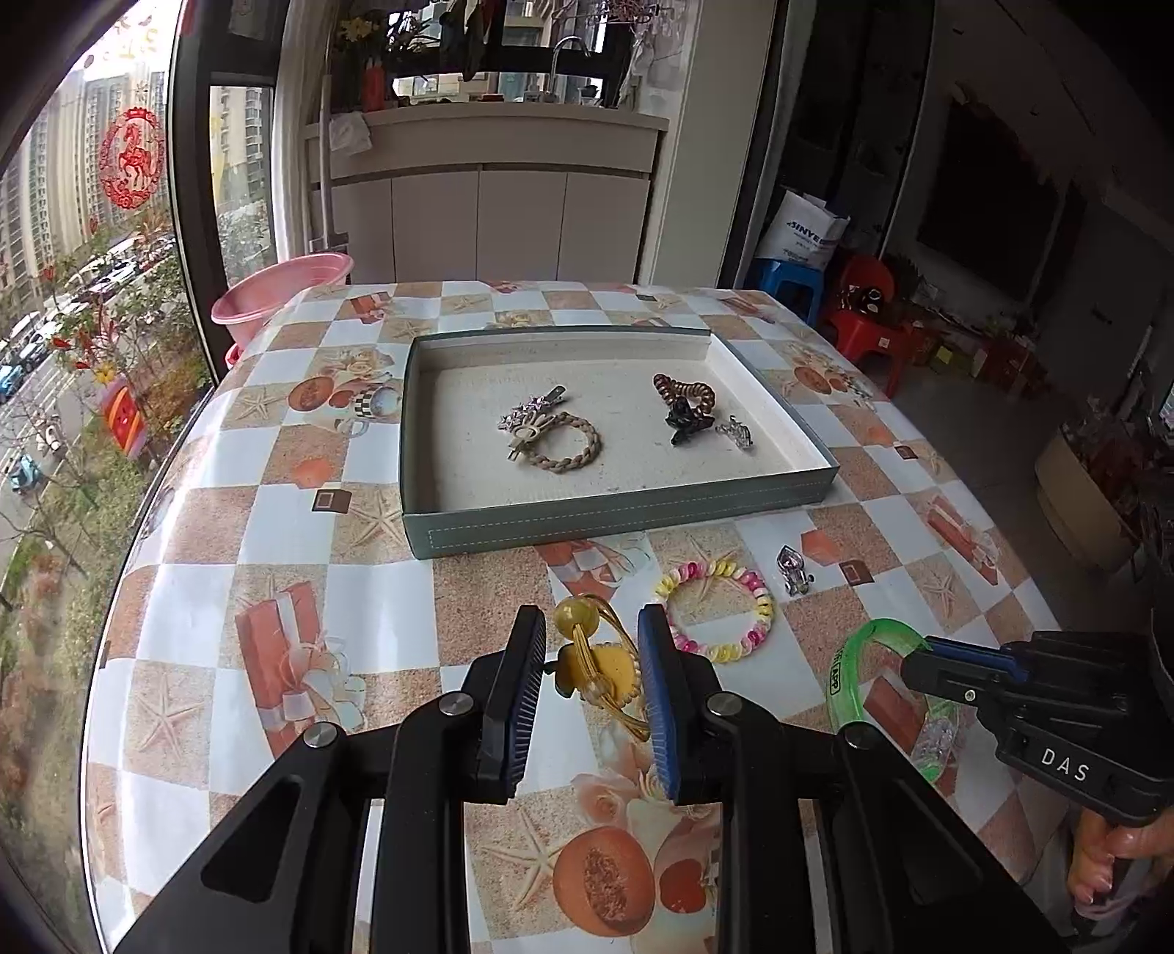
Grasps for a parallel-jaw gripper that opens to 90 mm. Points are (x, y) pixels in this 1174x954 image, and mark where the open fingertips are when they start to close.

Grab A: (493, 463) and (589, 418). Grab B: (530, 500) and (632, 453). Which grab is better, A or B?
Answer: A

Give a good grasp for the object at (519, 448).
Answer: [[492, 449], [600, 429]]

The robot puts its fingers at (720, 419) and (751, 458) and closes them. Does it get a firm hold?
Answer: Yes

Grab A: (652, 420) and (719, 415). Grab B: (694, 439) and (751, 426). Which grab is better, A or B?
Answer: A

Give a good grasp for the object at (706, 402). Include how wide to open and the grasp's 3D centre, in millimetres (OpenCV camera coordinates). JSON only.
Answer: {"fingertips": [[652, 411], [720, 415]], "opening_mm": 59, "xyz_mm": [77, -72, 358]}

